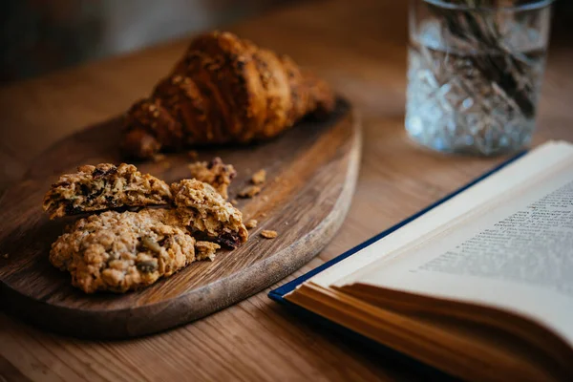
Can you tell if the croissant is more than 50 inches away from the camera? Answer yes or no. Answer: no
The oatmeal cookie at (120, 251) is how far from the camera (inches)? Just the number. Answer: 19.1
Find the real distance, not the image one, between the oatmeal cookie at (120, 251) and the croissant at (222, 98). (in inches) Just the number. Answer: 6.4
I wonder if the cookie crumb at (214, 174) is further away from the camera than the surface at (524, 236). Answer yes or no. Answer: yes
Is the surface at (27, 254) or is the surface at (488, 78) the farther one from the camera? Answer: surface at (488, 78)
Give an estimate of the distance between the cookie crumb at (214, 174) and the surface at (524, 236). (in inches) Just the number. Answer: 7.1
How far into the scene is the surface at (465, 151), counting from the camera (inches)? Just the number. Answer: 25.4
